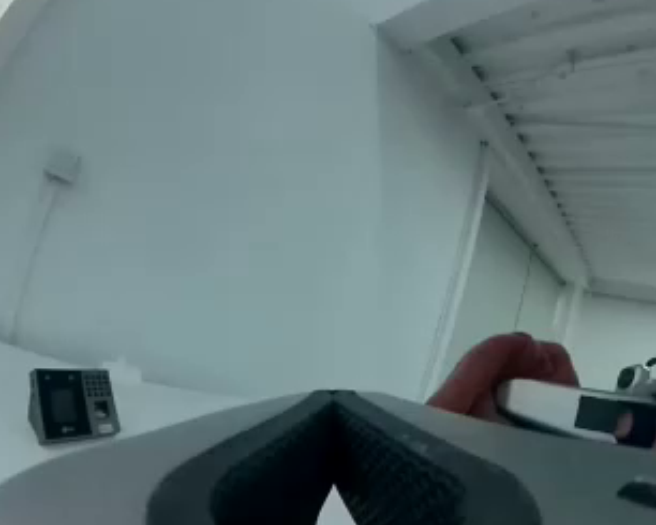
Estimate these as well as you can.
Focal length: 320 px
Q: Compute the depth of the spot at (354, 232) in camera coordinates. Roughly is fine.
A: roughly 135cm
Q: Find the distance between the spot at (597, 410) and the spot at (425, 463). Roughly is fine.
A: roughly 16cm
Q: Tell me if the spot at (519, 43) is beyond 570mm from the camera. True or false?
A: true
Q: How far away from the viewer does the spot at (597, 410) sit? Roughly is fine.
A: roughly 15cm
